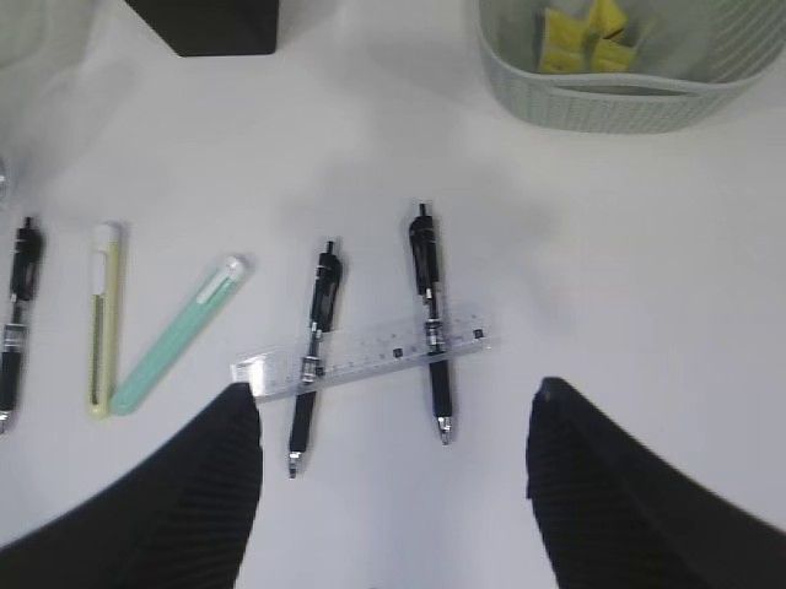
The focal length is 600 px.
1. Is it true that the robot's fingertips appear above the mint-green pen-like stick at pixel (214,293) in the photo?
No.
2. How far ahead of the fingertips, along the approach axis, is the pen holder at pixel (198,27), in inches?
12.9
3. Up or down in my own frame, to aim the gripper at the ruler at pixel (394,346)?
down
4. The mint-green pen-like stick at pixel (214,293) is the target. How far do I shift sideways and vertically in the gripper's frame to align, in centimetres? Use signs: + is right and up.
(-10.9, -10.1)
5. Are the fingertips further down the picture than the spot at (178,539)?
No.
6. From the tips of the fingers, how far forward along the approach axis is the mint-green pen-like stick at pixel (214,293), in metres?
0.251
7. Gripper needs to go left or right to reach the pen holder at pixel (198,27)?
left
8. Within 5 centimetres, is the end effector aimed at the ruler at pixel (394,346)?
No.
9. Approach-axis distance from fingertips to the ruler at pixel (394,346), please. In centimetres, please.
21.3
